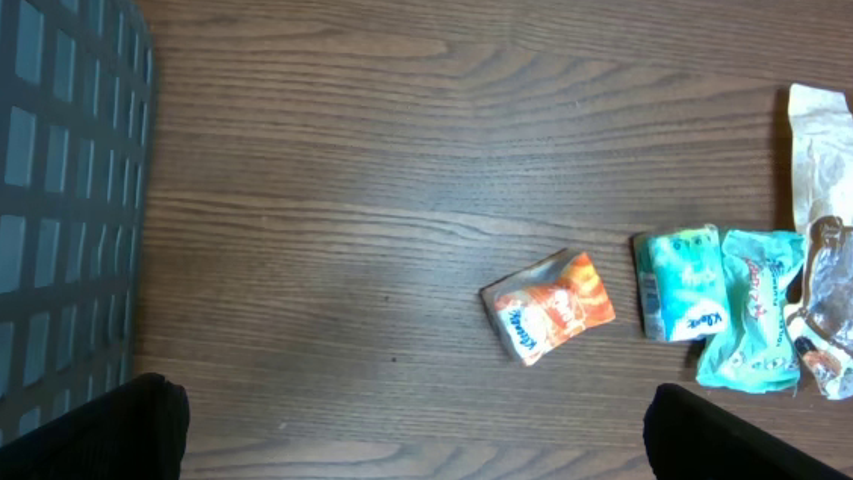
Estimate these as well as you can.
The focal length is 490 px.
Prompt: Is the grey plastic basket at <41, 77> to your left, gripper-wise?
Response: Yes

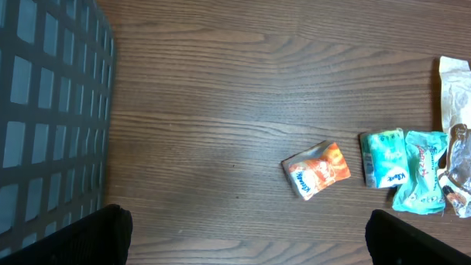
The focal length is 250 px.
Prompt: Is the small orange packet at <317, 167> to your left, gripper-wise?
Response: No

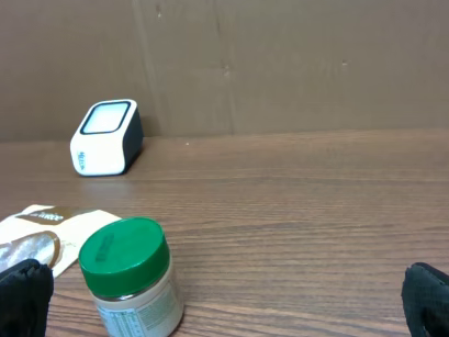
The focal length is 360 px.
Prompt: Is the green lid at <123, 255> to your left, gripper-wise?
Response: Yes

